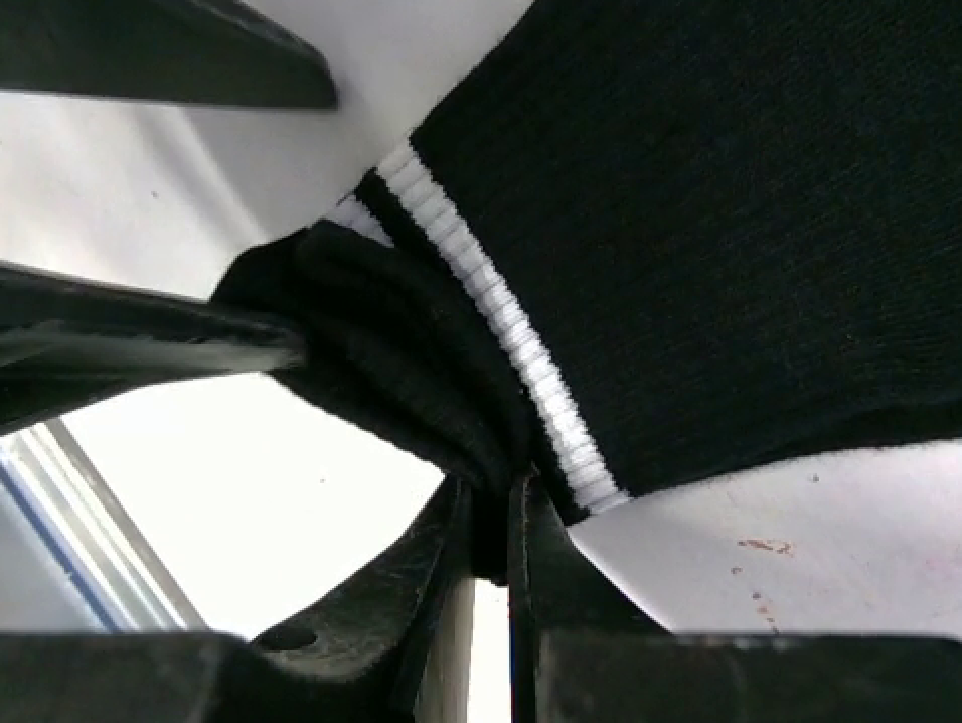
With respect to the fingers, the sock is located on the right.
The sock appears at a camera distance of 9.6cm.
